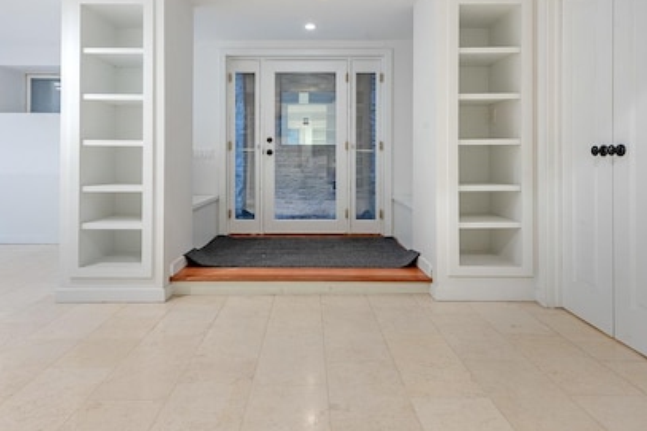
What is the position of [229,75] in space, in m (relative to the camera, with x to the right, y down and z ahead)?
(-1.13, -1.68, 5.29)

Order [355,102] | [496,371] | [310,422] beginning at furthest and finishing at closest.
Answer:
[355,102]
[496,371]
[310,422]

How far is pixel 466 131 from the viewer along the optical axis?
4.04 meters

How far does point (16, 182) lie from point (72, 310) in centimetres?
335

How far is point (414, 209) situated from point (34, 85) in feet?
17.4

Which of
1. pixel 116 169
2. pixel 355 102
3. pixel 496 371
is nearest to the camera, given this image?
pixel 496 371

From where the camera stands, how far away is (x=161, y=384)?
209cm

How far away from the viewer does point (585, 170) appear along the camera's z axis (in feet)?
9.77

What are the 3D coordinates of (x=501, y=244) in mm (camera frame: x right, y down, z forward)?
(1438, 217, 3880)

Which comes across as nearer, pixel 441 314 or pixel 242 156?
pixel 441 314

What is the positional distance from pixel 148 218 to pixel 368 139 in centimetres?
301

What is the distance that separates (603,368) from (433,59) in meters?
2.23

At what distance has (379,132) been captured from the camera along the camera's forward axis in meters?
5.46

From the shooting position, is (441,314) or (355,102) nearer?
(441,314)

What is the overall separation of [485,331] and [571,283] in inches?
31.2

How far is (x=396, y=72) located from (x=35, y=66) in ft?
14.8

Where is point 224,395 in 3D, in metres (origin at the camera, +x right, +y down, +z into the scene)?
(-0.43, 0.76, 2.00)

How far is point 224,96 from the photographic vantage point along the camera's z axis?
5.26 metres

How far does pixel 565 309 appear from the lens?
332 centimetres

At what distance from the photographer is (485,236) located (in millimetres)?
4039

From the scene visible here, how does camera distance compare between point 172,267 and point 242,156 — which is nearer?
point 172,267

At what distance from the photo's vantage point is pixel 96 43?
3390mm

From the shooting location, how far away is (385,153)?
17.9 ft
